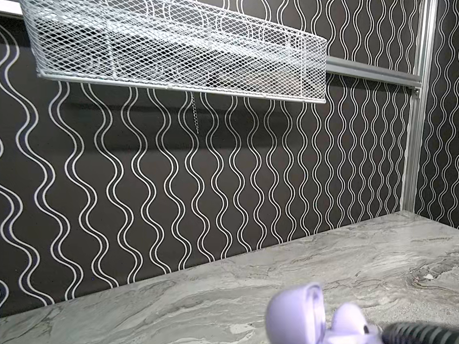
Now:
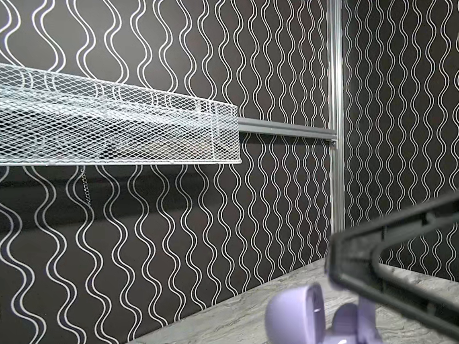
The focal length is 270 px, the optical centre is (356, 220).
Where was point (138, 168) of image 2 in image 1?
[234, 101]
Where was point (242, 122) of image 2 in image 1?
[328, 61]
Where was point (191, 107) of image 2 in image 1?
[284, 42]
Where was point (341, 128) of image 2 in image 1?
[427, 74]
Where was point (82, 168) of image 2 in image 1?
[190, 96]
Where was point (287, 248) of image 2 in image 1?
[357, 198]
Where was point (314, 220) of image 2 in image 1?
[387, 173]
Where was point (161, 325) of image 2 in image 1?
[247, 250]
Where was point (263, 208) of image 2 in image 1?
[339, 155]
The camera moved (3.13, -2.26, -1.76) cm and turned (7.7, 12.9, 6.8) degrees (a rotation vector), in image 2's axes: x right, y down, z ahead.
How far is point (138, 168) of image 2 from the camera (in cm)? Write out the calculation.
Match in image 1: (234, 101)
Lens distortion: small, but non-square pixels can throw off triangulation
Estimated depth ≈ 52.9 cm
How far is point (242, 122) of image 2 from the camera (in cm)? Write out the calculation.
Match in image 1: (328, 61)
Lens distortion: small, but non-square pixels can throw off triangulation
Estimated depth ≈ 66.5 cm
